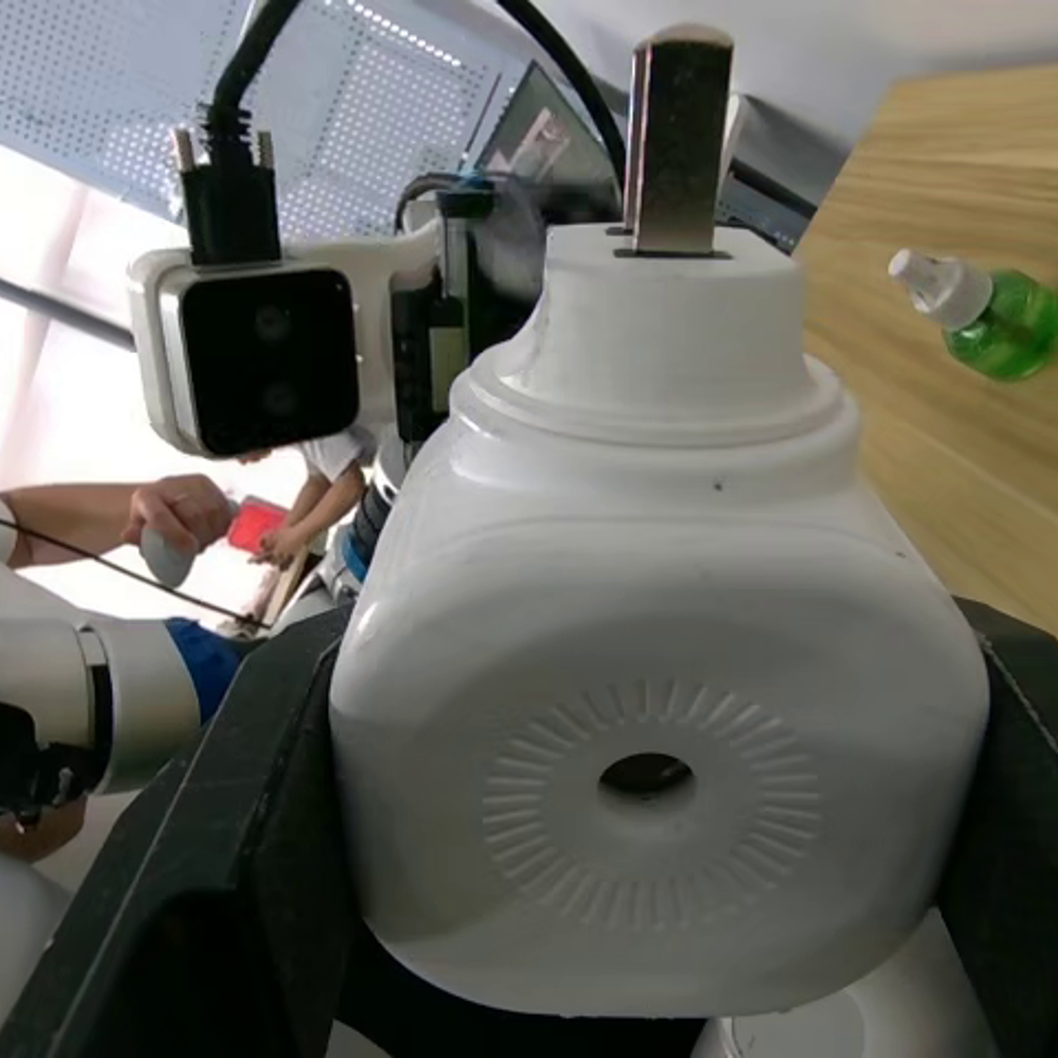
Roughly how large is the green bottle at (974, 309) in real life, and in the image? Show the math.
Real size ≈ 7.8 cm
Edge pixels: (890, 267), (1054, 349)
Size in pixels = √((1054 - 890)² + (349 - 267)²) = 183 px
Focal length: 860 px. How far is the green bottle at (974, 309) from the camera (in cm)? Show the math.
Depth = focal length × real size / size in pixels = 860 × 7.8 / 183 = 36.7 cm
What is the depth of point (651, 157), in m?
0.07
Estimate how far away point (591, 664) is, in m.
0.07
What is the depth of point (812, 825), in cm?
7.6
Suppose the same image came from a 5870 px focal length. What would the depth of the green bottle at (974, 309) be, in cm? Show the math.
Depth = focal length × real size / size in pixels = 5870 × 7.8 / 183 = 250.2 cm
